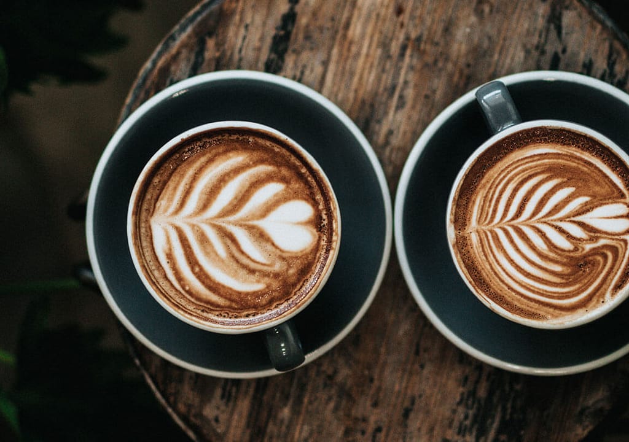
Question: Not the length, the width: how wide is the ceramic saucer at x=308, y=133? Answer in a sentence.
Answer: Edge to edge, the ceramic saucer at x=308, y=133 spans 14.9 centimeters.

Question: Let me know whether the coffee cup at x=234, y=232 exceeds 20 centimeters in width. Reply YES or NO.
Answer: NO

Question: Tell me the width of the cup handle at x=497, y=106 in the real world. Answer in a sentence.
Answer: The physical width of the cup handle at x=497, y=106 comes out to 1.5 centimeters.

